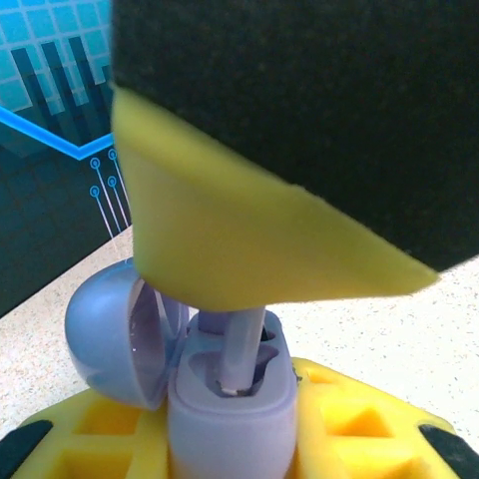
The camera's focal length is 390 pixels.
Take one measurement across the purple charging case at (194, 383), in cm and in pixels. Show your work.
Physical size ≈ 3.7 cm
Endpoints: (66, 337), (296, 420)
Apparent size = √((296 - 66)² + (420 - 337)²) = 245 px
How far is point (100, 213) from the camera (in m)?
0.617
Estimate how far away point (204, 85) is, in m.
0.029
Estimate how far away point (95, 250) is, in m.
0.617
